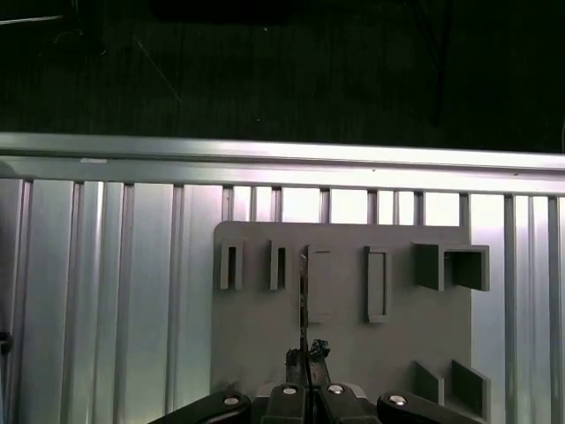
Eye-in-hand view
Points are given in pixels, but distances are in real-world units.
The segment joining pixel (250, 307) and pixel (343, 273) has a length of 3.1 in.
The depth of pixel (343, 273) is 10.9 in.
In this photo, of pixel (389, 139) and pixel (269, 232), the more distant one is pixel (389, 139).
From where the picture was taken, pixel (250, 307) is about 10.7 in away.
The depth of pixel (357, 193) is 11.3 in.
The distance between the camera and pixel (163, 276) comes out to 10.8 in.
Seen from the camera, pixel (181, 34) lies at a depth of 42.2 in.
